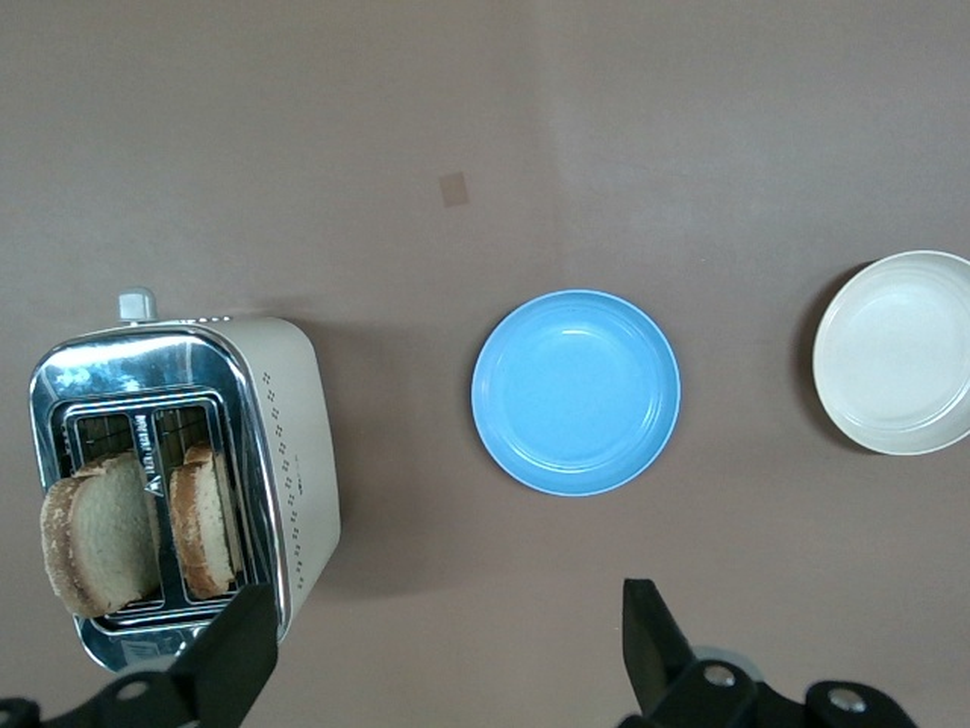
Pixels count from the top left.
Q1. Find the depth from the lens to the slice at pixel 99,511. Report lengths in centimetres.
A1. around 38 cm

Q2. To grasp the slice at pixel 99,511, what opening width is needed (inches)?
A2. around 3 in

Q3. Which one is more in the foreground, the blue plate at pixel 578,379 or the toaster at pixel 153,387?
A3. the toaster

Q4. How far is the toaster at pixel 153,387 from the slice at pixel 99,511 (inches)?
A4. around 3 in

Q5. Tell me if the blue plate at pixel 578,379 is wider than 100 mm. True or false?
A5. true

